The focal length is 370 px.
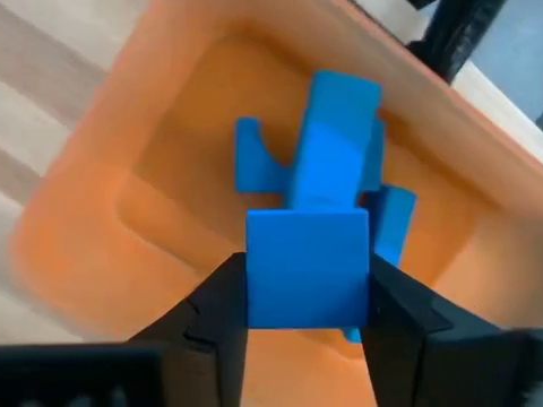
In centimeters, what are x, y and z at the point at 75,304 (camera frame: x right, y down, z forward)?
(-10.0, 5.2, 18.4)

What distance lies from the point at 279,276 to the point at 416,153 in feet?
0.408

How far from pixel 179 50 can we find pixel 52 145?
7.5 centimetres

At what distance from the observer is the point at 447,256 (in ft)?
0.662

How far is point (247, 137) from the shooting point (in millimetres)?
146

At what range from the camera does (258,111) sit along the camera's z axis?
176 mm

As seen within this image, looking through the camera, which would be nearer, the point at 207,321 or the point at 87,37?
the point at 207,321

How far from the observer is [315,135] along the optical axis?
13.6cm

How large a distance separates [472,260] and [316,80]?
0.139m

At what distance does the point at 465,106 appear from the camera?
0.396 ft

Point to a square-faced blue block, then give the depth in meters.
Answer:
(308,269), 0.091 meters

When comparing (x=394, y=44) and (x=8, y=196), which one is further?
(x=8, y=196)

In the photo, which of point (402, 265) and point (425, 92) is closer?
point (425, 92)

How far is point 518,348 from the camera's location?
0.133 feet

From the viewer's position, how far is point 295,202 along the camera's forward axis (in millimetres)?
138

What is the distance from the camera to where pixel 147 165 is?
0.575 feet

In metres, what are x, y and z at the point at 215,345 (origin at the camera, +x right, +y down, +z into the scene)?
(-0.010, 0.025, 0.064)

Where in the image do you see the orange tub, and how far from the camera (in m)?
(88, 215), 0.174 m

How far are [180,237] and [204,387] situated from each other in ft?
0.428
